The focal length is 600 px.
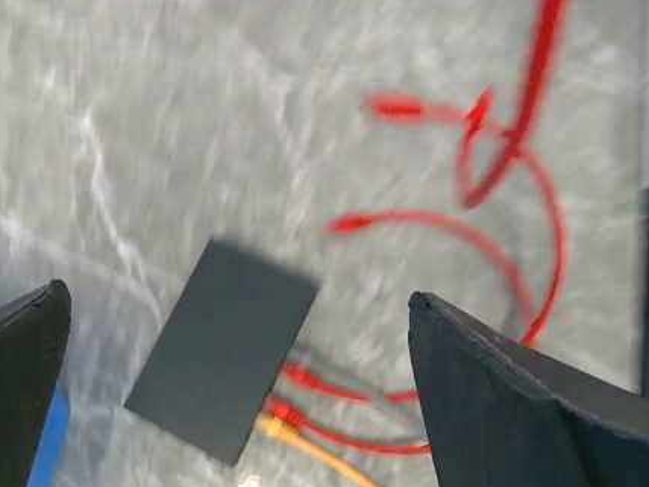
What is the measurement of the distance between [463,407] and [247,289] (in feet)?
1.253

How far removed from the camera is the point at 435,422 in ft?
0.425

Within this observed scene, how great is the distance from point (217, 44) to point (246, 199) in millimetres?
169

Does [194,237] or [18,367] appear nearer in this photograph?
[18,367]

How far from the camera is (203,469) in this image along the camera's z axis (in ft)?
1.542

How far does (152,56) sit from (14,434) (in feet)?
1.733

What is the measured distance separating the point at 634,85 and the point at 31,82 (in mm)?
576

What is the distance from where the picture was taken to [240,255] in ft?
1.616

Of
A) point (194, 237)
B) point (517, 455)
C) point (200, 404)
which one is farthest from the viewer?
point (194, 237)

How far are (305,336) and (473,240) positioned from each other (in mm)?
164

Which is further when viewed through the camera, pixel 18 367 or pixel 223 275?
pixel 223 275

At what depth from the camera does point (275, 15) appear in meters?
0.587

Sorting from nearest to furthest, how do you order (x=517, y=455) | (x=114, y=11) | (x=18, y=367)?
(x=517, y=455) → (x=18, y=367) → (x=114, y=11)

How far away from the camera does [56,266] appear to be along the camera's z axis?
51.9 cm

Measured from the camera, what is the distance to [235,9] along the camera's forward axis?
59.0 centimetres

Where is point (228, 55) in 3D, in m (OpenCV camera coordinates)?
(-0.095, -0.186, 0.576)

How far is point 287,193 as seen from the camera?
534 mm

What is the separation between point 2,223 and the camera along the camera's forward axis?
20.91 inches

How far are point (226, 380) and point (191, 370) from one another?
0.029 metres

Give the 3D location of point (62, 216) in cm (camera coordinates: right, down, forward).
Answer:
(-24.5, -2.5, 53.2)

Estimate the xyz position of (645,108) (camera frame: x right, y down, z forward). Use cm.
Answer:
(28.2, -12.0, 55.1)

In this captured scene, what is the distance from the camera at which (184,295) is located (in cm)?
48.3

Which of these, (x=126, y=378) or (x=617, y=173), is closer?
(x=126, y=378)
